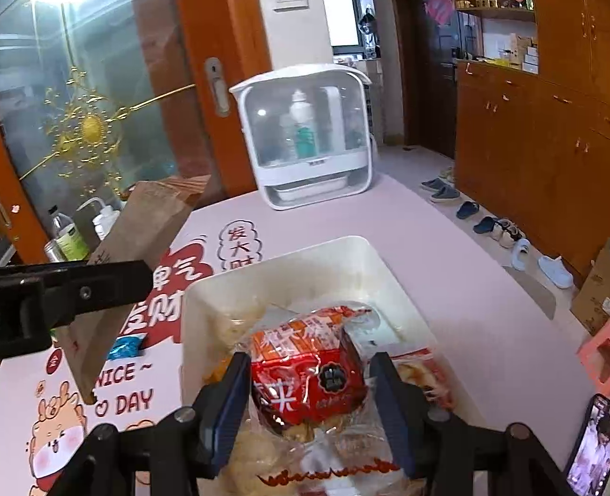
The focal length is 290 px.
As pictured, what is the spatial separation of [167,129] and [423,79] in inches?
114.75

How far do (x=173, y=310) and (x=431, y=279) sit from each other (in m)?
0.42

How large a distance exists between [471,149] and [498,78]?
0.62m

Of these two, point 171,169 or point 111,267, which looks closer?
point 111,267

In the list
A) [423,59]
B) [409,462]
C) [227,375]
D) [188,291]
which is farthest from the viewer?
[423,59]

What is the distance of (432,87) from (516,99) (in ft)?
4.84

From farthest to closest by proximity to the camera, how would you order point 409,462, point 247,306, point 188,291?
point 247,306 → point 188,291 → point 409,462

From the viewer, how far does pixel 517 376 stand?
0.837 ft

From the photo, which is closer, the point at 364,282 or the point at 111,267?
the point at 111,267

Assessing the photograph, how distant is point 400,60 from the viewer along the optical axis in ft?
8.22

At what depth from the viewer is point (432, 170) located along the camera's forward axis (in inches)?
96.23

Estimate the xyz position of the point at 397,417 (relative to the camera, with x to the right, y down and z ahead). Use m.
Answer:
(0.028, 0.051, 0.073)

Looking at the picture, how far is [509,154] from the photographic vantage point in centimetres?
145.1

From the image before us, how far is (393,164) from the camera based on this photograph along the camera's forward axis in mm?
2637

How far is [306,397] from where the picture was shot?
3.47 inches

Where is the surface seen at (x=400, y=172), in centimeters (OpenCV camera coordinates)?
(86.3, -70.5, 247.7)

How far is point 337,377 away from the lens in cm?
9.1

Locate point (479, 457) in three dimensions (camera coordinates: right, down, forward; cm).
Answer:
(4.9, 5.6, 5.3)

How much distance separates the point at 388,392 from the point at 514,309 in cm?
37.3

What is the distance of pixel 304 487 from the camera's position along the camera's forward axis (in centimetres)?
18.3

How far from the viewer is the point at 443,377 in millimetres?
205

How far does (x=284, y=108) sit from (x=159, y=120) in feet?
1.14

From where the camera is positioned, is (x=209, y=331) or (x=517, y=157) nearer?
(x=209, y=331)
